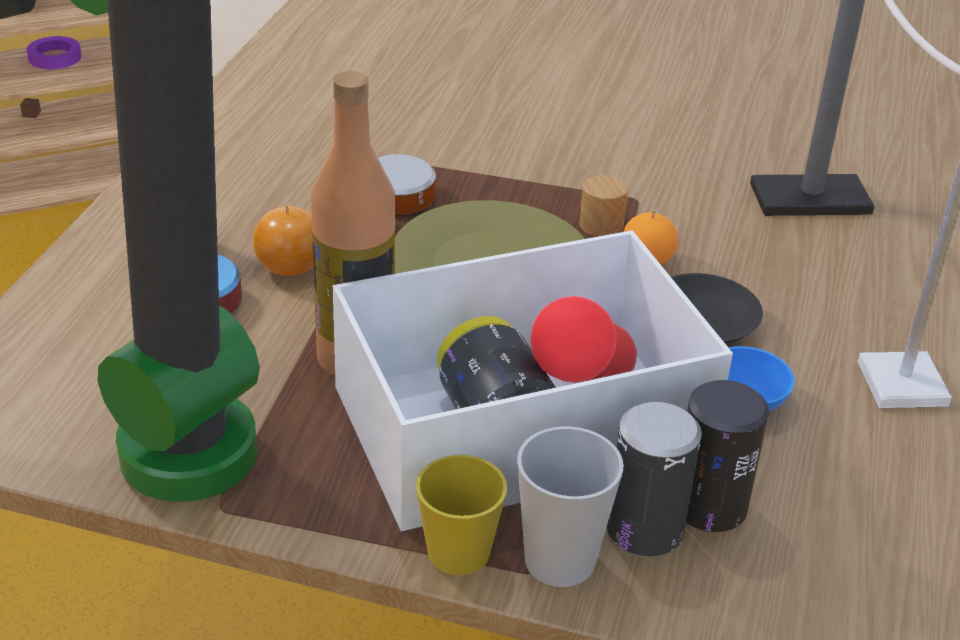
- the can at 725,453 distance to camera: 1.15 metres.
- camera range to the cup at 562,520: 1.09 metres.
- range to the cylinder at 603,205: 1.54 metres.
